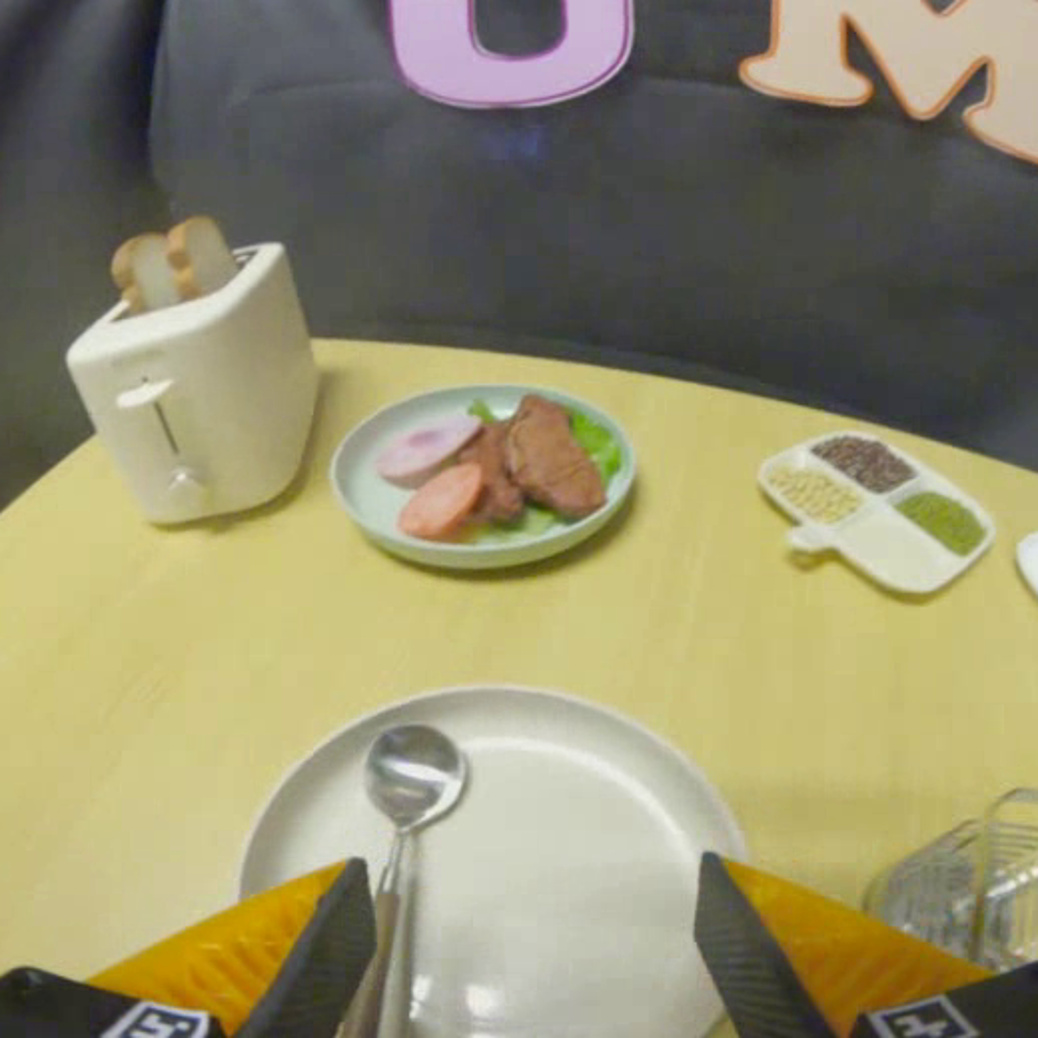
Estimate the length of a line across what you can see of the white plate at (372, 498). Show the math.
True size ≈ 21.6 cm
Edge pixels: (332, 476), (633, 476)
Size in pixels = 633 − 332 = 301 px
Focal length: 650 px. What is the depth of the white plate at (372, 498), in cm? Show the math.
Distance = focal length × true size / size in pixels = 650 × 21.6 / 301 = 46.6 cm
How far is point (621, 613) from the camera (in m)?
0.380
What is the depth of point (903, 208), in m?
0.384
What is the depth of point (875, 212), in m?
0.399
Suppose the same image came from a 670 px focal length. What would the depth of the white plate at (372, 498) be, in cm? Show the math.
Distance = focal length × true size / size in pixels = 670 × 21.6 / 301 = 48.1 cm
